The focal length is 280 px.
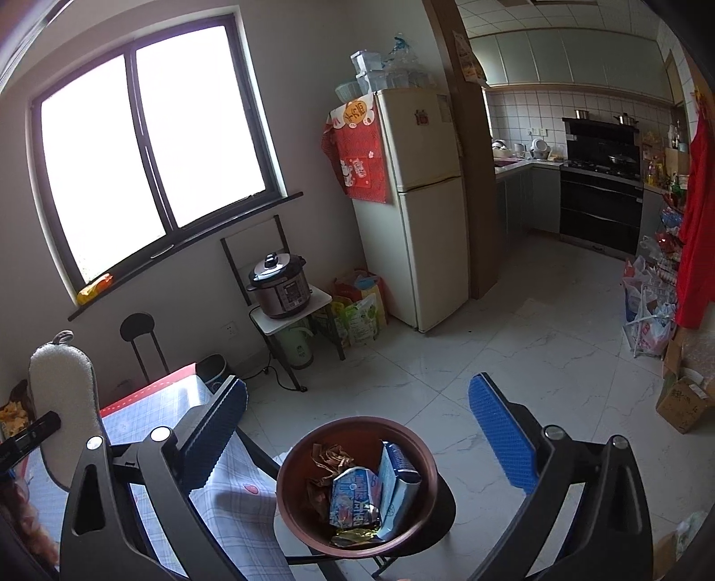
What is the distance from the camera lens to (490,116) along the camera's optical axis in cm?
261.7

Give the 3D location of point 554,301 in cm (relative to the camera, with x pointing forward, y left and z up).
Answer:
(157.7, -140.0, -2.5)

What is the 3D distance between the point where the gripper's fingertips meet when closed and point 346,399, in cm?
132.5

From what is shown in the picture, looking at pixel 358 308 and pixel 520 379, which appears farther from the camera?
pixel 358 308

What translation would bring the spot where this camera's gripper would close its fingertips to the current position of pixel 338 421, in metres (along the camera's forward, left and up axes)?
(0.334, 0.032, -0.189)

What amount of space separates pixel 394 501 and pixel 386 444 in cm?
13.1

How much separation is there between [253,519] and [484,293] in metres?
1.92

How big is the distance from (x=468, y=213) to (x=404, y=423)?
1.24m

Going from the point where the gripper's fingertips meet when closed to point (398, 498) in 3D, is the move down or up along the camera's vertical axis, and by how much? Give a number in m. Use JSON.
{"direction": "down", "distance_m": 0.233}

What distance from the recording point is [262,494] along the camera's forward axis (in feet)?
1.15

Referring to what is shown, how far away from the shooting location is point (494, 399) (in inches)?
3.55

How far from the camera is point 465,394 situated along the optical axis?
1.21m

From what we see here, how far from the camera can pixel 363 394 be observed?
4.483ft

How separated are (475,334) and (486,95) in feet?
9.98

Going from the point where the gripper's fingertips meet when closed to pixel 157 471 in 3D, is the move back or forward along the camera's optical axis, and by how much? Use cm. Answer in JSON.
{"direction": "back", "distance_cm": 8.0}

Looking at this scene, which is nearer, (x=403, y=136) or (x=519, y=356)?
(x=403, y=136)

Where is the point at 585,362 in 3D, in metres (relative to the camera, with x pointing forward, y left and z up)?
(1.085, -1.260, -0.358)

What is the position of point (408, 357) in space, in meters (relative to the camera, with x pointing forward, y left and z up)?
(1.524, -0.297, -0.343)

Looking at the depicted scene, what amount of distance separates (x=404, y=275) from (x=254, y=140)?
123.2cm

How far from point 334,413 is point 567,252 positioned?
8.165ft

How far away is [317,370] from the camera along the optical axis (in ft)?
5.19

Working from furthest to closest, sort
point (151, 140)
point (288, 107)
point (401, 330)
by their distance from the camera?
point (401, 330), point (288, 107), point (151, 140)

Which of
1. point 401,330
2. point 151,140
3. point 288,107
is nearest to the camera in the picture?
point 151,140

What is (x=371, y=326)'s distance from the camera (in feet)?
5.54

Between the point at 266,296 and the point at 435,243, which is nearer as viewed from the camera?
the point at 266,296

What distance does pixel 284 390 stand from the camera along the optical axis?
1.49m

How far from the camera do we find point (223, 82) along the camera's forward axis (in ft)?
3.75
